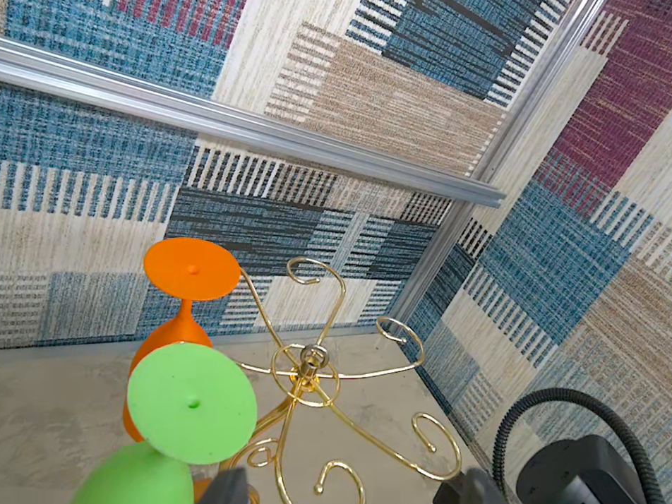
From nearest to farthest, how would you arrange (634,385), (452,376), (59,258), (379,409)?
(59,258) < (634,385) < (379,409) < (452,376)

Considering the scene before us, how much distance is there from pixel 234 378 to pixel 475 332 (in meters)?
0.732

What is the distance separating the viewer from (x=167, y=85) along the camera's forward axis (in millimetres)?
555

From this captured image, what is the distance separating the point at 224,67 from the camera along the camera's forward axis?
57.1 centimetres

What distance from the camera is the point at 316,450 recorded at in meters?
0.740

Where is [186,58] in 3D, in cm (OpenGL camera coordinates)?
(-17.3, 21.0, -54.5)

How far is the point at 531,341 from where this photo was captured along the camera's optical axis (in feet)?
2.819

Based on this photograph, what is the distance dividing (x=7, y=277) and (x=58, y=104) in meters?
0.230

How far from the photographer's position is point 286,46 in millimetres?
589

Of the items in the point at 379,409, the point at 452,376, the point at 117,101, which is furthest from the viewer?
the point at 452,376

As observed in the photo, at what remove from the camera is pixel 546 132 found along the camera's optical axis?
84.4 centimetres

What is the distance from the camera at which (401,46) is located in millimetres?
667

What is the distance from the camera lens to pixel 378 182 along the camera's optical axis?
0.829 metres

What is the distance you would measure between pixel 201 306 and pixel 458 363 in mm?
525

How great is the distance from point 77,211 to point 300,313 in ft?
1.478

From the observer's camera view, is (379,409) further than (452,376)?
No

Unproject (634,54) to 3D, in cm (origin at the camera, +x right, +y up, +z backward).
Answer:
(47.9, 29.8, -72.9)

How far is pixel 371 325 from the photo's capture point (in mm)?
1076

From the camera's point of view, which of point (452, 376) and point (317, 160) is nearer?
point (317, 160)

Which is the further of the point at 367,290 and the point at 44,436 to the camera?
the point at 367,290

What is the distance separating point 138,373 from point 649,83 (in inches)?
31.65

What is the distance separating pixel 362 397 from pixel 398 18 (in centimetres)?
59.4

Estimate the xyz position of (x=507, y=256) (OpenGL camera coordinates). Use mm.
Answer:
(329, -6, -898)
